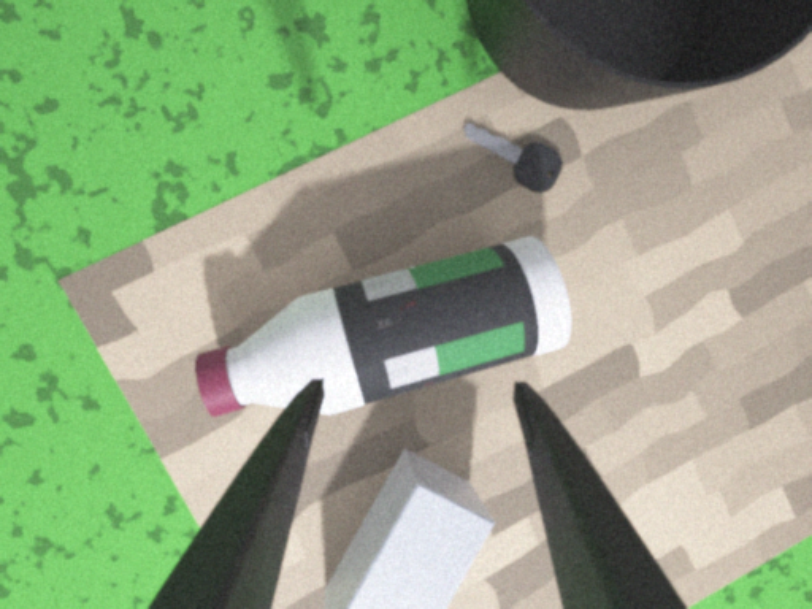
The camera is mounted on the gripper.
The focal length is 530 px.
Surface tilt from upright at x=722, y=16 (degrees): 11
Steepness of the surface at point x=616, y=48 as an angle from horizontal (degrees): 0
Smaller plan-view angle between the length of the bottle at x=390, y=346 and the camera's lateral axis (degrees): 15
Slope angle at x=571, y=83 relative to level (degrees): 79
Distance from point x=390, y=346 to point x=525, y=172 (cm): 13
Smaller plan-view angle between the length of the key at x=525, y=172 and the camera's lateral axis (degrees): 27
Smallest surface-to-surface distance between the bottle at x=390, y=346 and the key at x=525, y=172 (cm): 3
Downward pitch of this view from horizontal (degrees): 82
